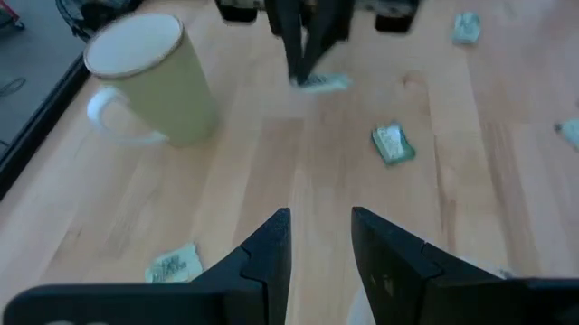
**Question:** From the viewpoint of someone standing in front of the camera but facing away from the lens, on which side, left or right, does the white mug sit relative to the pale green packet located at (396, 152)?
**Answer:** left

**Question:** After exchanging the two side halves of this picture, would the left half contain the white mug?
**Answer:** no

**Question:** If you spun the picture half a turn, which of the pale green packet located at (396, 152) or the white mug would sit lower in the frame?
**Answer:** the white mug

